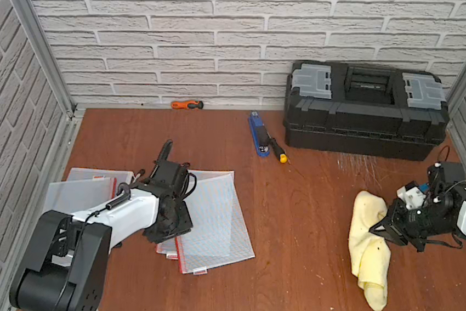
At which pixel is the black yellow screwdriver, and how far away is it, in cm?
(282, 157), 108.7 cm
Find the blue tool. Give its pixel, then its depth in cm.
(262, 141), 109.1 cm
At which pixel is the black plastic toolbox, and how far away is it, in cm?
(386, 115), 98.7 cm
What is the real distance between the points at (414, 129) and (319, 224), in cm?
33.6
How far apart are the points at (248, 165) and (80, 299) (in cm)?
67.4
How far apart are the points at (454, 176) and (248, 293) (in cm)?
48.5
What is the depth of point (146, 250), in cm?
93.4
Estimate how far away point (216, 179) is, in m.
1.067
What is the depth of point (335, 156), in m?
1.125
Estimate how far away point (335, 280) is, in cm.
89.8
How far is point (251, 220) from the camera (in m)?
0.993
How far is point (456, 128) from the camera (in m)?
1.248
